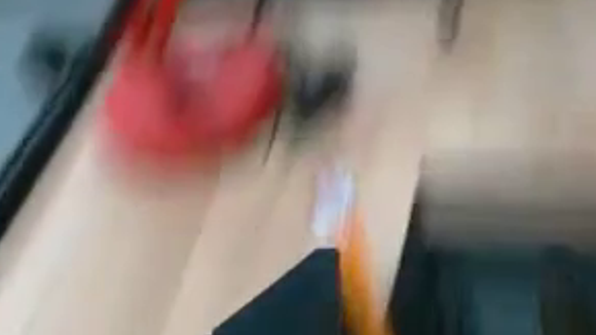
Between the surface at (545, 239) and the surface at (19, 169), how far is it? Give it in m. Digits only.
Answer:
0.383
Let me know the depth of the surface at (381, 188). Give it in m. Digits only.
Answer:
0.407
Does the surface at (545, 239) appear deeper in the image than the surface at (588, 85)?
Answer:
No.
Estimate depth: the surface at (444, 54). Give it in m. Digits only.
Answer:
0.475
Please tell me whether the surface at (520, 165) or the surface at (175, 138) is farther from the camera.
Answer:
surface at (175, 138)
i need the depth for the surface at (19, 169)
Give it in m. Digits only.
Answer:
0.520
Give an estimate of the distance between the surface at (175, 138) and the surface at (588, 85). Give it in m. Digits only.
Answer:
0.276
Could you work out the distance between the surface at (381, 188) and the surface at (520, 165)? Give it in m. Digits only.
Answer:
0.085
